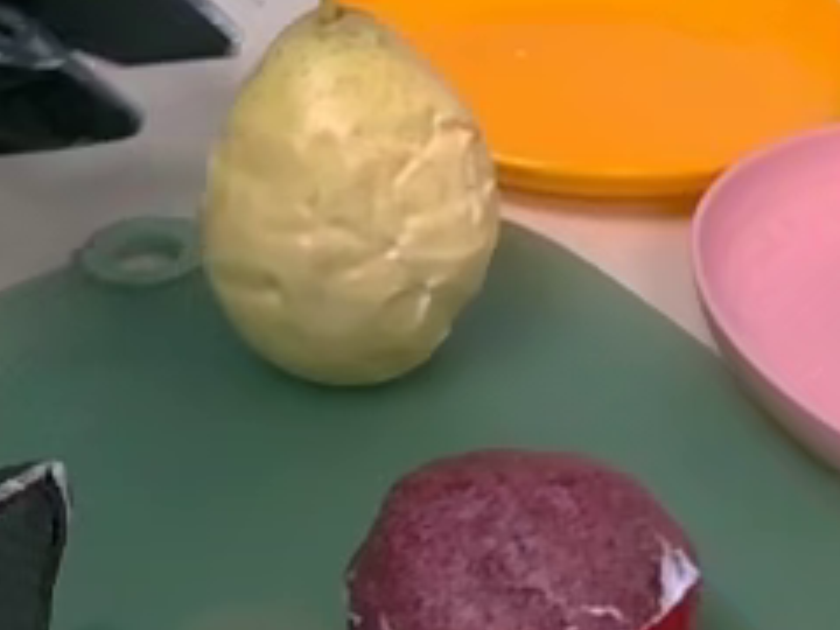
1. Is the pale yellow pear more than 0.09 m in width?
No
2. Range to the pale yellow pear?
About 0.299 m
